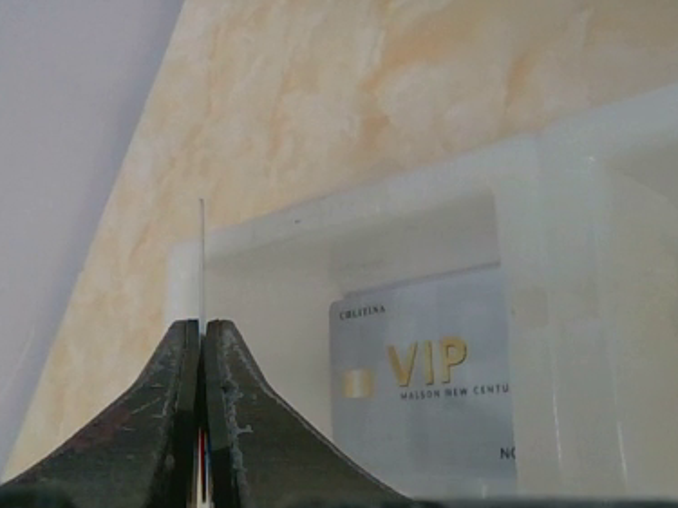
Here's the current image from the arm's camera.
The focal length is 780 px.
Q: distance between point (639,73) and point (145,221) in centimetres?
24.0cm.
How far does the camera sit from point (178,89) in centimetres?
38.5cm.
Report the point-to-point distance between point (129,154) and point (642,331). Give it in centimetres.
31.5cm.
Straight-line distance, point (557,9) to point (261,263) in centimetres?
12.3cm.
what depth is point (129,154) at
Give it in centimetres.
40.7cm.
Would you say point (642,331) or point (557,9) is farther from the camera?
Point (557,9).
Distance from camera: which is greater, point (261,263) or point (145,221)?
Point (145,221).
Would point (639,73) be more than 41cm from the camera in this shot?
No.
